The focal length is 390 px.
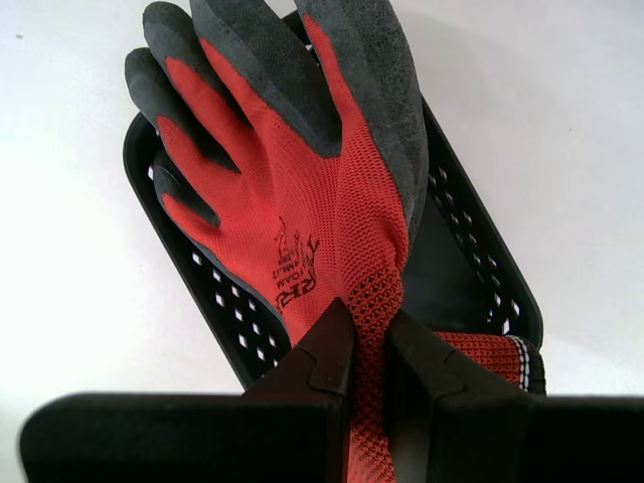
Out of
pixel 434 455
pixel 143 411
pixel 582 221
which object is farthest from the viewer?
pixel 582 221

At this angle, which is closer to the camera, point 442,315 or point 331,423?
point 331,423

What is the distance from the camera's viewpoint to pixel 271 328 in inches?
8.64

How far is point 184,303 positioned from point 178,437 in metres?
0.223

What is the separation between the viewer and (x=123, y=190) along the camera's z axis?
237mm

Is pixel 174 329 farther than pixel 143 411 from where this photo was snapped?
Yes

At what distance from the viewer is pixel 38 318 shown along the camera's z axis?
251 mm

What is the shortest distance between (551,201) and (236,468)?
226mm

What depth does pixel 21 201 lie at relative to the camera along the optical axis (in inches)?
9.58

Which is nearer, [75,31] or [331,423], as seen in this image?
[331,423]

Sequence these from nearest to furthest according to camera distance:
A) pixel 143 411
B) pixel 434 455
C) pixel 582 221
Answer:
1. pixel 143 411
2. pixel 434 455
3. pixel 582 221

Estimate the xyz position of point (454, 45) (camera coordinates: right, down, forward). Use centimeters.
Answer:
(6.8, -10.7, 21.0)

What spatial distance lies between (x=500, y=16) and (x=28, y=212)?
11.86 inches

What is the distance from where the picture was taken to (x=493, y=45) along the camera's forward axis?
8.18 inches

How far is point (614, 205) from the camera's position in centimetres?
21.0

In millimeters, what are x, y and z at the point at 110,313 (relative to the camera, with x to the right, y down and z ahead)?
(-139, 44, 247)

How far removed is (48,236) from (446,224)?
9.67 inches

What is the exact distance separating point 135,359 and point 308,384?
23.2 centimetres

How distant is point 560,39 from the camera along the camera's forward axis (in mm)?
204

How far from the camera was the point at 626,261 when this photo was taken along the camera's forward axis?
21.4 cm

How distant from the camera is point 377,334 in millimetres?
86

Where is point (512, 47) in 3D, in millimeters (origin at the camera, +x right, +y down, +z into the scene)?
(99, -105, 207)

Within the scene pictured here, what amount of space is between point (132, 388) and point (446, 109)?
25.8cm
